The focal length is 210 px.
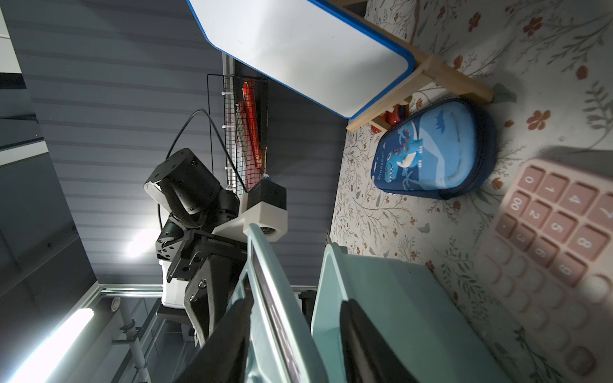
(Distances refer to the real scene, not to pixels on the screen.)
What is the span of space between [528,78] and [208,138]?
0.695 metres

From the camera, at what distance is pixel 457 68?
0.268 metres

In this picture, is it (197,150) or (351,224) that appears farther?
(197,150)

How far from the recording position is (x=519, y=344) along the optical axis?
198 millimetres

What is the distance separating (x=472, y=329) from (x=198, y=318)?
0.968 feet

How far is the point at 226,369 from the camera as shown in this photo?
66 mm

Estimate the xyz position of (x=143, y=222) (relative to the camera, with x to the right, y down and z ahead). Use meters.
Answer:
(-0.557, 0.117, 0.779)

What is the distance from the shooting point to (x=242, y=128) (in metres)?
0.528

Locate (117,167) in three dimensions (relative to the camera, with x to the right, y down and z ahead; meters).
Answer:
(-0.584, -0.061, 0.697)

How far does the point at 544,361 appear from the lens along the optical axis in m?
0.179

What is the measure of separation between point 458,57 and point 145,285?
1162 mm

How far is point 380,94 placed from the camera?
28.1 cm

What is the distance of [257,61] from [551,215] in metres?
0.398

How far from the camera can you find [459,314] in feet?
0.830

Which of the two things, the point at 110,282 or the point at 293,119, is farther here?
the point at 110,282

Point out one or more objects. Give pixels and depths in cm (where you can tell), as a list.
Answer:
- mint tub (398, 282): 26.9 cm
- blue dinosaur pencil case (437, 148): 25.4 cm
- pink calculator (557, 231)

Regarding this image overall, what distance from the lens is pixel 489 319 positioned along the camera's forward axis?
0.739 ft

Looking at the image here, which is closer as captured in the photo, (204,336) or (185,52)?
(204,336)
